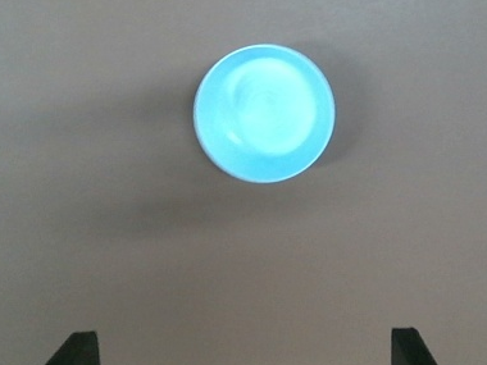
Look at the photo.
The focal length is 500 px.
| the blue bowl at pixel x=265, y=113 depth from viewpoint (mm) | 468 |
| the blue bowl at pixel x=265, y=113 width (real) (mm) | 126 |
